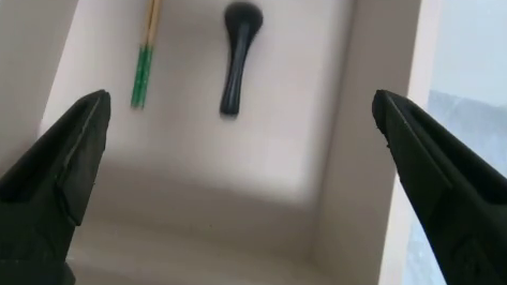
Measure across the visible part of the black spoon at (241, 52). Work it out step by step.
Real size ~ 13.7 cm
Endpoints: (238, 113), (244, 2)
Size in the image = sqrt((244 - 238)**2 + (113 - 2)**2) = 111 px
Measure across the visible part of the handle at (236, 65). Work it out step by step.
Real size ~ 11.3 cm
Endpoints: (228, 115), (243, 23)
Size in the image = sqrt((243 - 228)**2 + (115 - 23)**2) = 93 px
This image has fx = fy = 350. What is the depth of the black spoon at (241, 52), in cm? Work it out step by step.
Depth = focal length * real size / size in the image = 350 * 13.7 / 111 = 43.2 cm
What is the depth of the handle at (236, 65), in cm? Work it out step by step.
Depth = focal length * real size / size in the image = 350 * 11.3 / 93 = 42.5 cm
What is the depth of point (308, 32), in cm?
43.4
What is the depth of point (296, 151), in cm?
41.4
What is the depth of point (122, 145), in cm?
40.2
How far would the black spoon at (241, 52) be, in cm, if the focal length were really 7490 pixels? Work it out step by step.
Depth = focal length * real size / size in the image = 7490 * 13.7 / 111 = 924.4 cm
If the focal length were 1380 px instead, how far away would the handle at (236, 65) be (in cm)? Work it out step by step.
Depth = focal length * real size / size in the image = 1380 * 11.3 / 93 = 167.7 cm
